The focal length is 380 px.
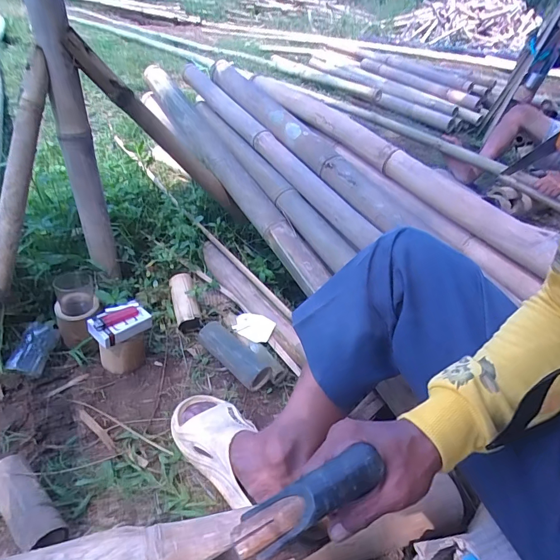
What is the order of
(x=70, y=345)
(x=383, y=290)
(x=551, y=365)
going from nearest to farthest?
(x=551, y=365) < (x=383, y=290) < (x=70, y=345)

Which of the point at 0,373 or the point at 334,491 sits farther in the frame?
the point at 0,373

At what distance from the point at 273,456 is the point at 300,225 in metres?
0.478

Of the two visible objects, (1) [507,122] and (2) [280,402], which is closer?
(2) [280,402]

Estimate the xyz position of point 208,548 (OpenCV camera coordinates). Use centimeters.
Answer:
(-7.8, 29.2, 41.3)

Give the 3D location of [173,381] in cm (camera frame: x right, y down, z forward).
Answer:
(-21.0, 20.1, 74.6)

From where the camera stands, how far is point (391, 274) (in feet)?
1.643

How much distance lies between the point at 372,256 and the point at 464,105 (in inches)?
71.94

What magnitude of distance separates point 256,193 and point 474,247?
1.533ft

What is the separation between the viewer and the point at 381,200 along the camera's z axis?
2.547 feet

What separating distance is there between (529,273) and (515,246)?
0.050 m

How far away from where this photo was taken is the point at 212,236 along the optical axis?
0.996 m

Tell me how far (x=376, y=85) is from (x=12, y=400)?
2.125 meters

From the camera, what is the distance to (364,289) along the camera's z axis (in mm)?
521

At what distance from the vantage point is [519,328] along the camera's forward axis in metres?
0.360

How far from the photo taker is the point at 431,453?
12.43 inches

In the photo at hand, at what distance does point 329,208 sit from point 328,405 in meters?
0.416

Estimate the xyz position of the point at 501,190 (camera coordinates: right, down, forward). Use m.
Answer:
(0.731, -0.296, 1.249)

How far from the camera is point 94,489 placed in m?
0.563

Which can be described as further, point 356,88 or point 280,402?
point 356,88

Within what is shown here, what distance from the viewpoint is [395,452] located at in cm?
30.6

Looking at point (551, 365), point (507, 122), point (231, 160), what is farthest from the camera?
point (507, 122)

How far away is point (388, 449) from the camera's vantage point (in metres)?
0.307
